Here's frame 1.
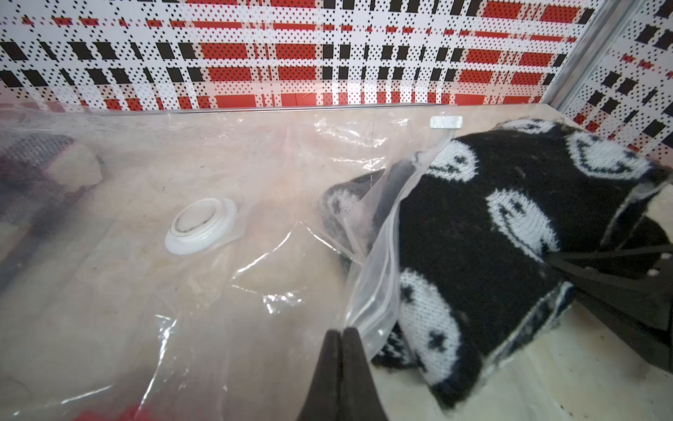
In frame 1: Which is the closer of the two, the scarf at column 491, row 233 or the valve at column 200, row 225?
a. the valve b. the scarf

b

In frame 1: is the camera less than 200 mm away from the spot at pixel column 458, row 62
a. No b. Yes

a

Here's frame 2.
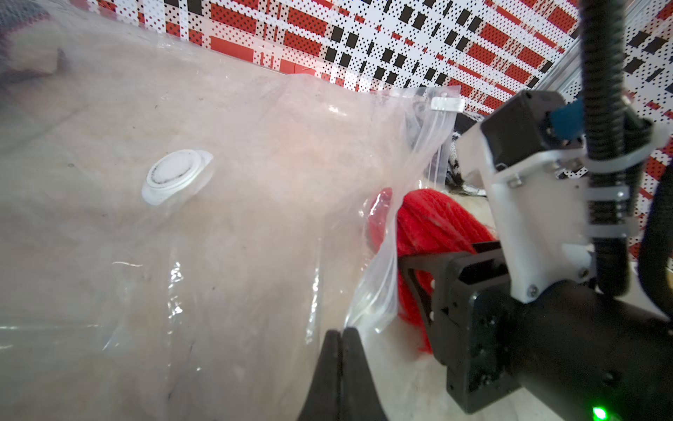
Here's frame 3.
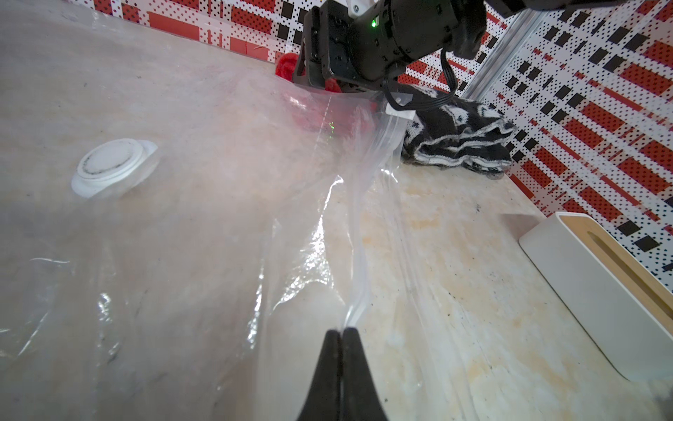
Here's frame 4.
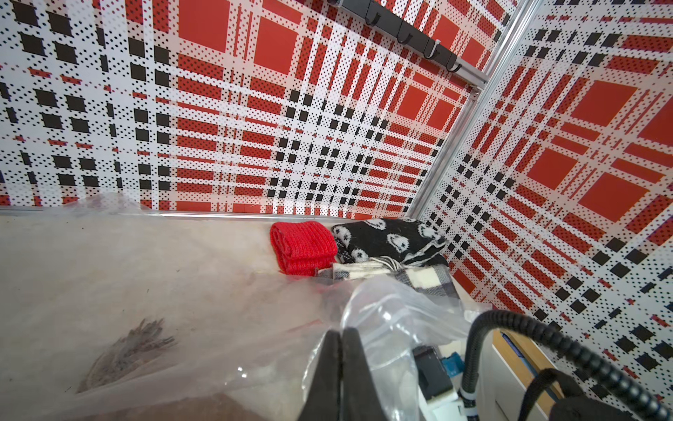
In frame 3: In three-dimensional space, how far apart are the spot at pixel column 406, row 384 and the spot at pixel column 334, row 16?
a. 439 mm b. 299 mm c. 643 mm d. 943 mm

b

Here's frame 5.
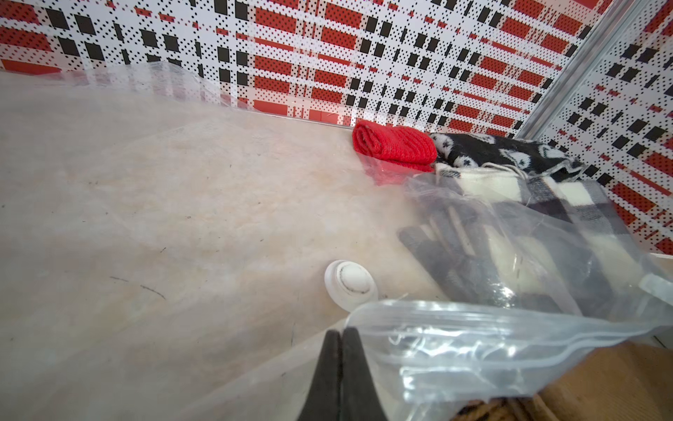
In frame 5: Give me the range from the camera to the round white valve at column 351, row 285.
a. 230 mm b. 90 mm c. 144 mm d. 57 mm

a

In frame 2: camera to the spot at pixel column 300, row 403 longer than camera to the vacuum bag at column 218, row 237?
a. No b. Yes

a

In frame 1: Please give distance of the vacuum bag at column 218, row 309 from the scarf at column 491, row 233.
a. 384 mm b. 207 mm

b

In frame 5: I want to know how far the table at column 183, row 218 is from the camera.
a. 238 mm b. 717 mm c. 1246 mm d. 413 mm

a

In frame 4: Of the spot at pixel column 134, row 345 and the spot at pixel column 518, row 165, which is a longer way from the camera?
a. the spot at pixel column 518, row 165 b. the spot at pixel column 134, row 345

a

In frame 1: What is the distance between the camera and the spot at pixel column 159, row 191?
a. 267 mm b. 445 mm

a

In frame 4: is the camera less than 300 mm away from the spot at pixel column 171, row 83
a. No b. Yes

a

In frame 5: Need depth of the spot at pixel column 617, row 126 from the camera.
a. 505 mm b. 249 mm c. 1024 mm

a

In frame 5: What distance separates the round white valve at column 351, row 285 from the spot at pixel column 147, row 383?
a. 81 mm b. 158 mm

b

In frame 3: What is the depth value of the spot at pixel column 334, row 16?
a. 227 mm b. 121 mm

a

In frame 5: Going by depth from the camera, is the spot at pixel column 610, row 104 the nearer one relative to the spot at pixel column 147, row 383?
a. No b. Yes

a

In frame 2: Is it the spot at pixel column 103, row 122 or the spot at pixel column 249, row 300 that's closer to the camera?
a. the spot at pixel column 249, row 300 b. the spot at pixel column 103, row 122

a

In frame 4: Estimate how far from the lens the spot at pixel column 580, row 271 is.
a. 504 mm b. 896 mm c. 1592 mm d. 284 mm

a

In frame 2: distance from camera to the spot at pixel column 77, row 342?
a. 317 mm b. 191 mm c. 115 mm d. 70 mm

c

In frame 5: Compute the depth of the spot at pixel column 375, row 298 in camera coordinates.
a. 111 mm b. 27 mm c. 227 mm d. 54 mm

c

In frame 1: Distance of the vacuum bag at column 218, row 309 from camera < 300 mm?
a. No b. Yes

b

